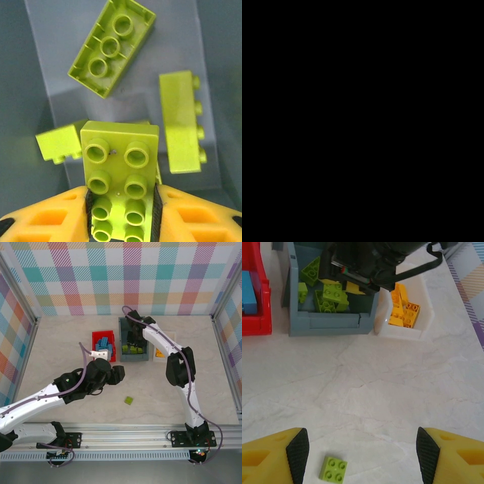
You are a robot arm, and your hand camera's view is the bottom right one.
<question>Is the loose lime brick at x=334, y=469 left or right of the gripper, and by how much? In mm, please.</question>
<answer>Roughly 40 millimetres to the left.</answer>
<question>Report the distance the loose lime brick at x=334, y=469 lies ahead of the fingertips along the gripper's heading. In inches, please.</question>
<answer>I'd say 4.8 inches.</answer>
